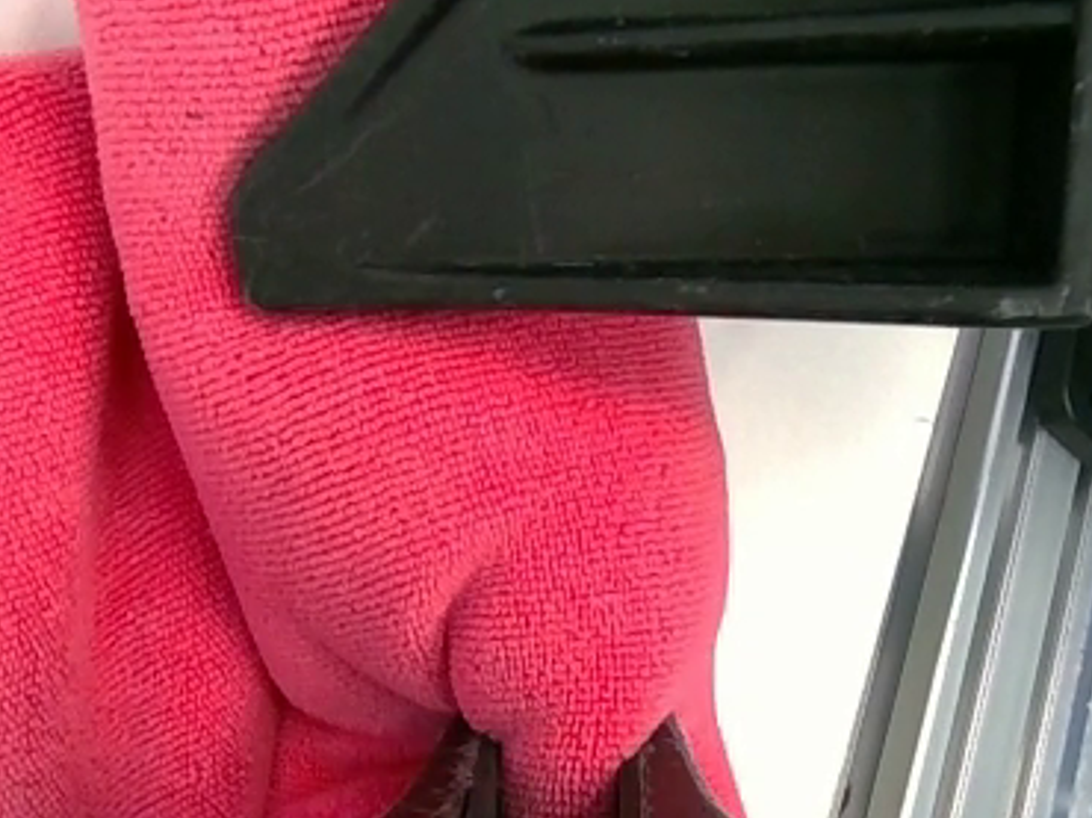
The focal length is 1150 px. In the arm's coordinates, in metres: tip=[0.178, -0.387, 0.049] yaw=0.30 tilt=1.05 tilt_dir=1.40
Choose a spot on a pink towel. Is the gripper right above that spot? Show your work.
Pink towel: at (101, 583)
Where the gripper would land: (450, 694)
Offset right in the picture ≈ -0.049 m
Offset up in the picture ≈ 0.017 m
Picture right, in the arm's axes = (cos(yaw), sin(yaw)) = (cos(0.30), sin(0.30)) = (0.955, 0.296)
Picture up, in the arm's axes = (-sin(yaw), cos(yaw)) = (-0.296, 0.955)
Move = offset right * picture right + offset up * picture up = -0.049 * (0.955, 0.296) + 0.017 * (-0.296, 0.955) = (-0.052, 0.002) m
New position = tip + move = (0.178, -0.387) + (-0.052, 0.002) = (0.126, -0.385) m
Length of the move = sqrt((-0.052)^2 + 0.002^2) = 0.052 m
Lined up (within 0.02 m)? 0.052 >= 0.02, so no
